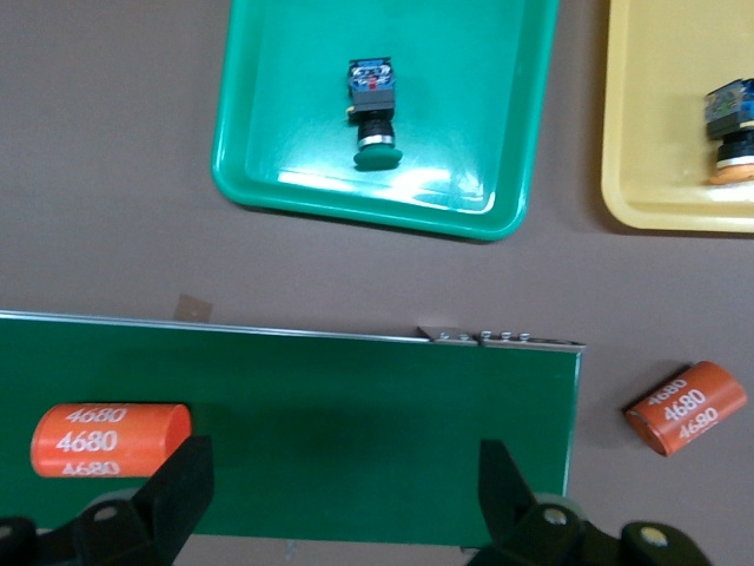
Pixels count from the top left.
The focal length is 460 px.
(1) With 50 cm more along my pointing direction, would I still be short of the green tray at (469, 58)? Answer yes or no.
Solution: No
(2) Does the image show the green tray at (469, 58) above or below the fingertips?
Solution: Above
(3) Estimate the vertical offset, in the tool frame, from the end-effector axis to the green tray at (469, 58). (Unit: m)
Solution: 0.223 m up
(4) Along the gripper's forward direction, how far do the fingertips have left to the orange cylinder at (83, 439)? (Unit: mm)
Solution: 104 mm
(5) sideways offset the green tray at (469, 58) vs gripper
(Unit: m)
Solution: 0.088 m right
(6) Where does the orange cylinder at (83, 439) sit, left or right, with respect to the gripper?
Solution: Left
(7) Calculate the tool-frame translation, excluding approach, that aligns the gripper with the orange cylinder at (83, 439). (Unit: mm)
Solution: 166 mm left and 45 mm down
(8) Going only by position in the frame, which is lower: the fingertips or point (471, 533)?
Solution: Point (471, 533)
